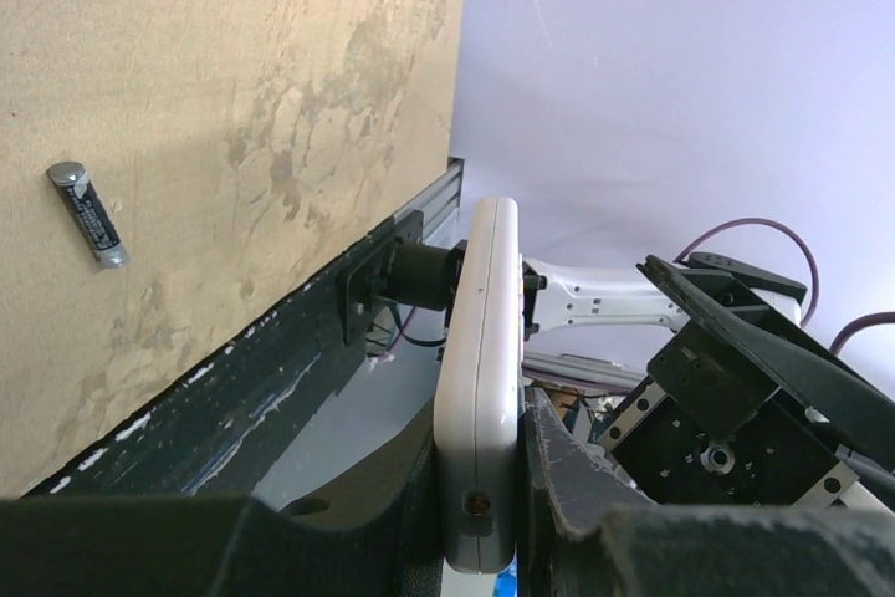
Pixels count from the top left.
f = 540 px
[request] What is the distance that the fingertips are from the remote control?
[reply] From the fingertips, the distance to the remote control comes to 4.4 cm.
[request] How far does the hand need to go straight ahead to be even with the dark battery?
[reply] Counting only the direction the gripper points, the dark battery is ahead of the jaw tips by 7.2 cm.
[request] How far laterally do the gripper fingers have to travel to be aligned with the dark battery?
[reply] Compared with the fingertips, the dark battery sits off to the side by 14.9 cm left.
